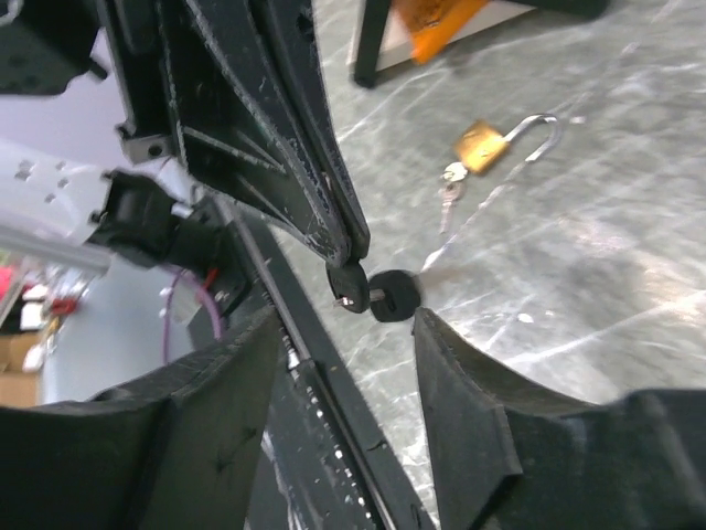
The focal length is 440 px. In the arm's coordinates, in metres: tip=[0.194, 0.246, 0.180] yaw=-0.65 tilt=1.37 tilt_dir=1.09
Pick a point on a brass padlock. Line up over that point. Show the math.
Brass padlock: pixel (481, 144)
Where the gripper would land: (529, 381)
Gap right in the picture ≈ -0.004 m
Gap up in the picture ≈ 0.178 m
Picture right, in the arm's axes = (cos(yaw), sin(yaw)) = (cos(-0.65), sin(-0.65)) = (0.796, -0.605)
Picture up, in the arm's axes = (-sin(yaw), cos(yaw)) = (0.605, 0.796)
Move = gap right × picture right + gap up × picture up = -0.004 × (0.796, -0.605) + 0.178 × (0.605, 0.796) = (0.105, 0.144) m
New position = tip + move = (0.194, 0.246) + (0.105, 0.144) = (0.299, 0.390) m
Distance to move = √(0.105² + 0.144²) = 0.178 m
Lined up to begin with (within 0.02 m)? 0.178 ≥ 0.02, so no
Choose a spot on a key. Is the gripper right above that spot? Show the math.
Key: pixel (452, 192)
Where the gripper would land: (529, 381)
Gap right in the picture ≈ -0.037 m
Gap up in the picture ≈ 0.151 m
Picture right, in the arm's axes = (cos(yaw), sin(yaw)) = (cos(-0.65), sin(-0.65)) = (0.796, -0.605)
Picture up, in the arm's axes = (-sin(yaw), cos(yaw)) = (0.605, 0.796)
Move = gap right × picture right + gap up × picture up = -0.037 × (0.796, -0.605) + 0.151 × (0.605, 0.796) = (0.062, 0.143) m
New position = tip + move = (0.194, 0.246) + (0.062, 0.143) = (0.256, 0.389) m
Distance to move = √(0.062² + 0.143²) = 0.156 m
Lined up (within 0.02 m)? 0.156 ≥ 0.02, so no
